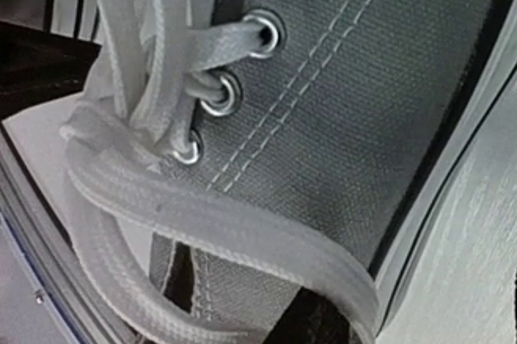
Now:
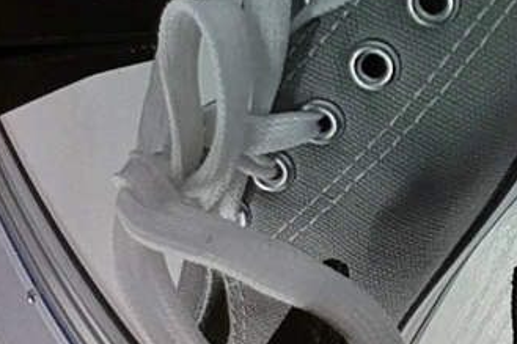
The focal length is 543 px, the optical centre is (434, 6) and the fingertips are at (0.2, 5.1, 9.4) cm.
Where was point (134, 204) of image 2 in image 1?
[82, 150]
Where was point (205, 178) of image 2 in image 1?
[149, 104]
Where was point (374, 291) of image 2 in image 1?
[331, 220]
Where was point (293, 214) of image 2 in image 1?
[242, 139]
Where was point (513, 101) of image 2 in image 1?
out of view
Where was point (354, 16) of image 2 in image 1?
out of view
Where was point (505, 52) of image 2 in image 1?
out of view
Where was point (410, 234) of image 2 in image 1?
[361, 150]
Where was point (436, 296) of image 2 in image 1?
[409, 238]
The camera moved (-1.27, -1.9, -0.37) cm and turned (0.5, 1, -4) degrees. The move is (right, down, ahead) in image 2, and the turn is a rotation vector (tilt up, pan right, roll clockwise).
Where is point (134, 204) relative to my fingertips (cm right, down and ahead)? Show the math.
Same point in image 1: (82, 150)
Lens distortion: too large to triangulate
Depth ~ 8.9 cm
Right of the camera ~ -5.8 cm
Down from the camera ~ 3.8 cm
From the fingertips = (right, down, depth) - fingertips = (-5.8, 3.8, 8.9) - (0.2, 5.1, 9.4) = (-6.0, -1.3, -0.5) cm
Between the fingers? no
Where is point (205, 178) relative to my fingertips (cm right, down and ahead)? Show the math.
Same point in image 1: (149, 104)
Lens distortion: too large to triangulate
Depth ~ 9.7 cm
Right of the camera ~ -4.5 cm
Down from the camera ~ 3.4 cm
From the fingertips = (right, down, depth) - fingertips = (-4.5, 3.4, 9.7) - (0.2, 5.1, 9.4) = (-4.7, -1.7, 0.3) cm
Between the fingers? maybe
